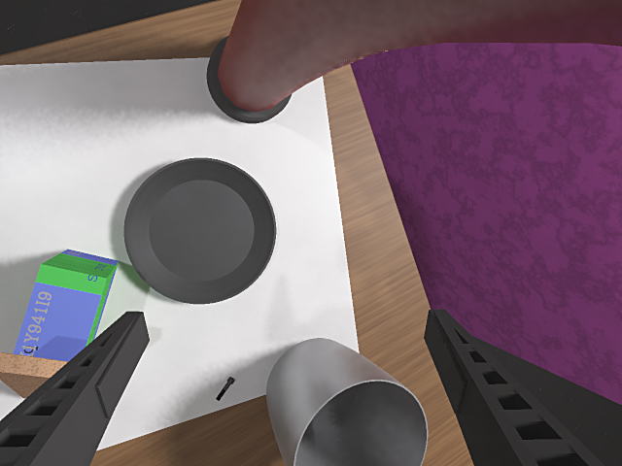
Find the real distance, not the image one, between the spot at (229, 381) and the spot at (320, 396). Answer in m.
0.14 m.
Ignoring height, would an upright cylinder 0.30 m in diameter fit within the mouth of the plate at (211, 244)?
No.
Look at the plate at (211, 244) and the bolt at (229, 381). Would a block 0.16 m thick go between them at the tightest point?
No.
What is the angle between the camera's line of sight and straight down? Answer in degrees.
21 deg.
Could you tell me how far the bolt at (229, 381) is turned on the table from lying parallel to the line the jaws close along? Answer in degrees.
52 deg.
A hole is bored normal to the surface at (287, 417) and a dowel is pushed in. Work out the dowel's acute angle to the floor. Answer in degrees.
1 deg.
